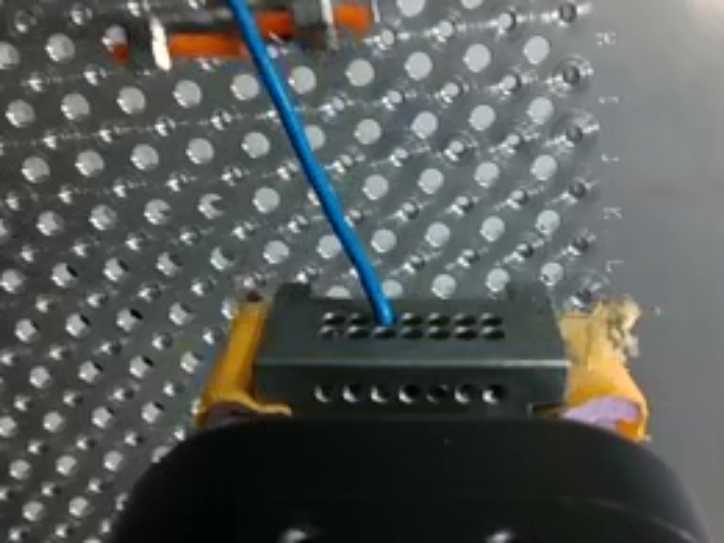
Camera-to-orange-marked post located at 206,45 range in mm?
about 285 mm
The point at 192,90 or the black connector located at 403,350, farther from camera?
the point at 192,90
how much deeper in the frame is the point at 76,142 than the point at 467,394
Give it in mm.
about 185 mm
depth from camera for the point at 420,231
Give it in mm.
about 301 mm
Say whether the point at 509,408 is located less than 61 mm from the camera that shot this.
no
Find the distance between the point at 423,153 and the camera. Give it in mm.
about 292 mm
